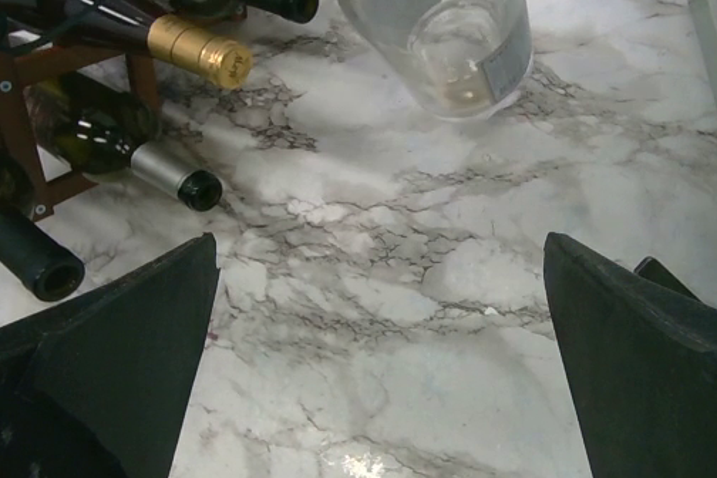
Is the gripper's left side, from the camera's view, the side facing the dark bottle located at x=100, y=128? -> yes
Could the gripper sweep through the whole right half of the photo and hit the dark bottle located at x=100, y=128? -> no
